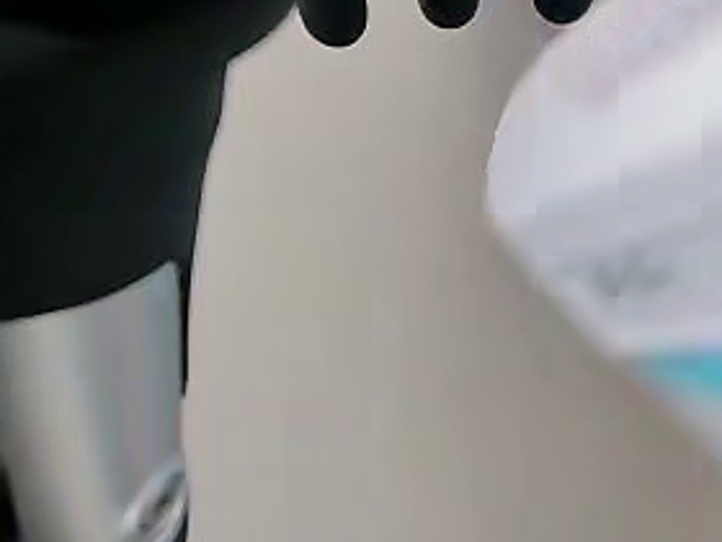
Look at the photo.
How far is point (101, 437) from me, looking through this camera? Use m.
Estimated at 0.078 metres.
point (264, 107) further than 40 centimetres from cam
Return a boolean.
true
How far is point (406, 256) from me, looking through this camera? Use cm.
I'd estimate 70.3 centimetres.
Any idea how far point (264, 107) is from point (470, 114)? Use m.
~0.185 metres
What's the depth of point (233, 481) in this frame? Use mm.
Looks like 661 millimetres.
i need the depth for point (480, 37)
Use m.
0.740 metres, roughly.
